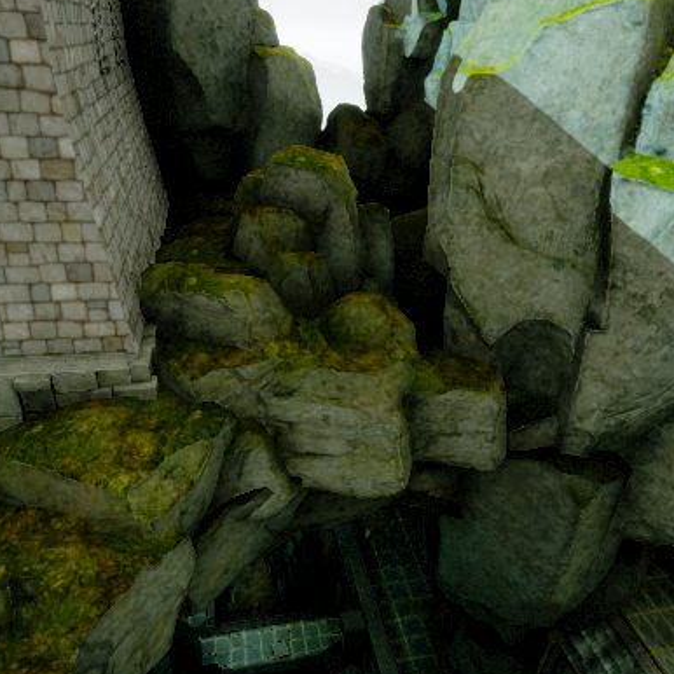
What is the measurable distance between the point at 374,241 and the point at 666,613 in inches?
539

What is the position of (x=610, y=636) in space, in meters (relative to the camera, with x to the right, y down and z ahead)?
(7.95, 8.73, 15.77)

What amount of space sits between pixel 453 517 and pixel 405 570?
12046 millimetres

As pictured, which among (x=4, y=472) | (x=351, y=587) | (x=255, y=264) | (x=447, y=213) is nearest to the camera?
(x=4, y=472)

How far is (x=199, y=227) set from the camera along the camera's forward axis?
18.5 m

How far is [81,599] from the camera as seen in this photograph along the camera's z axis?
7832mm

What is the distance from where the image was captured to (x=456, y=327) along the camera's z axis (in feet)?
43.6

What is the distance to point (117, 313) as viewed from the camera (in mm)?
10730

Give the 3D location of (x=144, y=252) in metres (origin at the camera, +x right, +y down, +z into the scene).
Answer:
(-4.86, -2.10, 14.24)

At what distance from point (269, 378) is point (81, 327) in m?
3.72

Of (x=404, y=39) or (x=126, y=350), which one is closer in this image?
(x=126, y=350)

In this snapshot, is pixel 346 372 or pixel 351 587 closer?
pixel 346 372

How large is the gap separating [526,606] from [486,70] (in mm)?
13658

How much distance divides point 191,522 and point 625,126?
10996mm

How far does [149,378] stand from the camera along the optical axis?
11.1m

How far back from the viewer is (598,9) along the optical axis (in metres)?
10.5

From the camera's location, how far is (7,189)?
9.73 meters

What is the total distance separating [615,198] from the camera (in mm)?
10480

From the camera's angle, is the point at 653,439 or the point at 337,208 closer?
the point at 653,439

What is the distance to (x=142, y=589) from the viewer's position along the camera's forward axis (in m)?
8.34

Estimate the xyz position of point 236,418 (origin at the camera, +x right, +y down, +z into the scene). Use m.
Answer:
(-2.01, 1.65, 11.12)

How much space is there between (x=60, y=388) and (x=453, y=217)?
8.82 metres

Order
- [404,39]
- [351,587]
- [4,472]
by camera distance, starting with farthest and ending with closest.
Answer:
[351,587]
[404,39]
[4,472]
